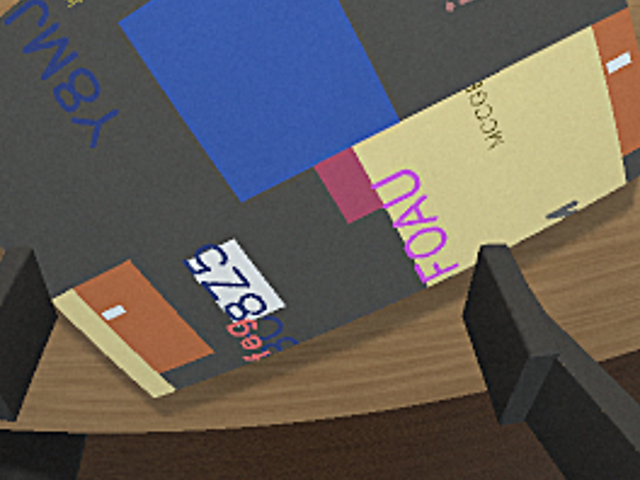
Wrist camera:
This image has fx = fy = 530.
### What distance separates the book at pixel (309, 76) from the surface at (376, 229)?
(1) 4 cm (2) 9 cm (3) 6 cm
(3) 6 cm

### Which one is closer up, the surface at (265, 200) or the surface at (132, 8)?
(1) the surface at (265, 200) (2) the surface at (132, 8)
(2) the surface at (132, 8)

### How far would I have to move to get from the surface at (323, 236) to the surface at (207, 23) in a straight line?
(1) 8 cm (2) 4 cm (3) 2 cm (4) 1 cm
(1) 8 cm

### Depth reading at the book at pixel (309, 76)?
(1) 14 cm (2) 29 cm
(1) 14 cm

